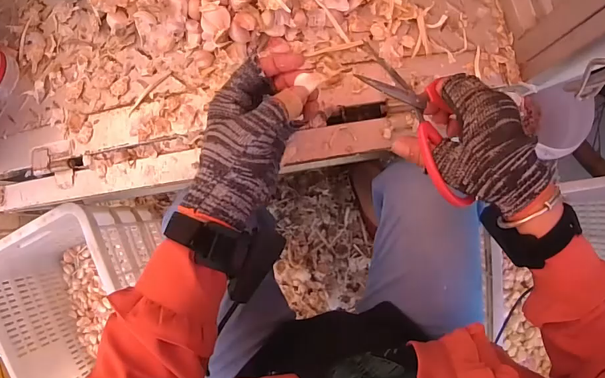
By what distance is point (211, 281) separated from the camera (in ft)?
1.035

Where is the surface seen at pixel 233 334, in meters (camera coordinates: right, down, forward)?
(-0.079, 0.169, 0.447)

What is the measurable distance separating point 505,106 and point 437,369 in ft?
0.706

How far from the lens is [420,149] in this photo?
32.4cm

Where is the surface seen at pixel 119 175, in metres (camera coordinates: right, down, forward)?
(-0.218, -0.014, 0.451)

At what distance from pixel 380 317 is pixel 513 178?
0.775ft

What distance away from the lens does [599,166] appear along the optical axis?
85.3 centimetres

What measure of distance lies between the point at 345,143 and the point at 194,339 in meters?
0.256

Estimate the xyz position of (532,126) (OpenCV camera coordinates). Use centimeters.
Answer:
(57.9, -15.0, 89.7)

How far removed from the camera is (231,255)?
330mm

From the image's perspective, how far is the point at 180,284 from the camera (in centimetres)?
29.6

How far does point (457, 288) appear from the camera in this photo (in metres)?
0.434

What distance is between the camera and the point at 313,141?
0.439 metres

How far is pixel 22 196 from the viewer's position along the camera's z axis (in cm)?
45.8

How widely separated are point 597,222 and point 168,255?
92.0 centimetres

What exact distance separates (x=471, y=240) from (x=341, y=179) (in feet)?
1.446

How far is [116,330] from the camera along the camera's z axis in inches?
10.89
